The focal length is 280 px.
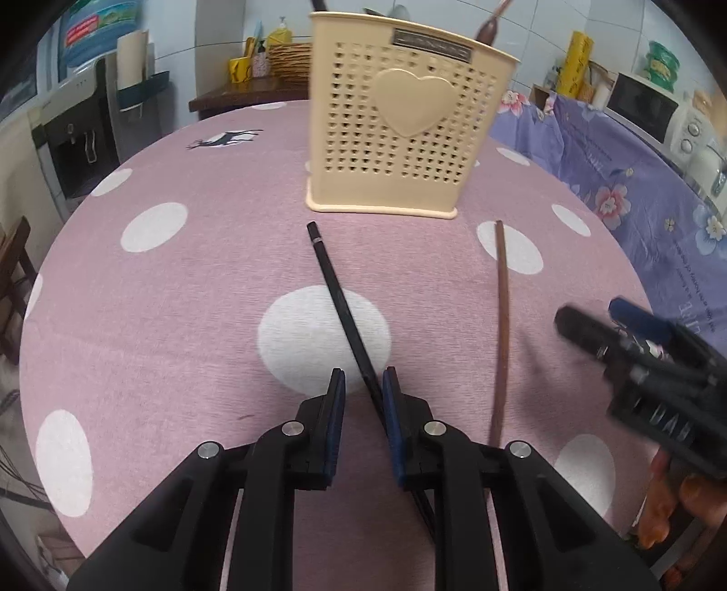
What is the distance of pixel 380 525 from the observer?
3.63 inches

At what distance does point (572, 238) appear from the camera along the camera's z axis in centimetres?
26.4

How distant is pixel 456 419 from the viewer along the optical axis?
4.98 inches

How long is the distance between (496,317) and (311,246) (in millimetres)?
134

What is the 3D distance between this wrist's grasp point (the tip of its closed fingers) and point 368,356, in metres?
0.01

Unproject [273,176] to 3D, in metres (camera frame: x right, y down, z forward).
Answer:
(-0.090, -0.127, 0.243)

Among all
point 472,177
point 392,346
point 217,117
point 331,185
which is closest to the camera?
point 392,346

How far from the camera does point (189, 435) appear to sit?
0.10 metres

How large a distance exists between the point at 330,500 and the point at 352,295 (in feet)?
0.37

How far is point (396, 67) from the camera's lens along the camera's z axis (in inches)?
4.82

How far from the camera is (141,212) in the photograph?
19.5 cm

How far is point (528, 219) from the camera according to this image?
264 mm

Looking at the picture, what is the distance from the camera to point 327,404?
88mm

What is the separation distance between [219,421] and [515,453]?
12.1 cm

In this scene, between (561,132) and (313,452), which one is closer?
(313,452)

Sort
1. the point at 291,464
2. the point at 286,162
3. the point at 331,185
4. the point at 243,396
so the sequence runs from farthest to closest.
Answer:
1. the point at 286,162
2. the point at 331,185
3. the point at 243,396
4. the point at 291,464

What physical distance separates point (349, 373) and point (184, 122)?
38.71 inches

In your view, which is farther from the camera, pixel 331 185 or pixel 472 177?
pixel 472 177

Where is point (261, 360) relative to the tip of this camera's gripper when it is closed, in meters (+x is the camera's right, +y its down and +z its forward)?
(-0.052, -0.007, 0.002)

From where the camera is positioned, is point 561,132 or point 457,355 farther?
point 561,132

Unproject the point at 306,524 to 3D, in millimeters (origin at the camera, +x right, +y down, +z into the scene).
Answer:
(-25, 93, 89)

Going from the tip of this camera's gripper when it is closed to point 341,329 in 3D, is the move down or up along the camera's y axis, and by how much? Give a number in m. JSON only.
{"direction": "up", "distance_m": 0.022}

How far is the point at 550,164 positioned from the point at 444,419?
95.4cm

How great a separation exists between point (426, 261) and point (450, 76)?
0.437 feet

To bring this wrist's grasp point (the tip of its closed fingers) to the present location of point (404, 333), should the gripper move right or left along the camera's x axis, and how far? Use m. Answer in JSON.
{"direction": "right", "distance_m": 0.023}

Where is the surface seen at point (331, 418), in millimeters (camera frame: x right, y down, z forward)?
(-10, 35, 82)

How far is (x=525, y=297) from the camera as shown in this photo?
18.7 cm
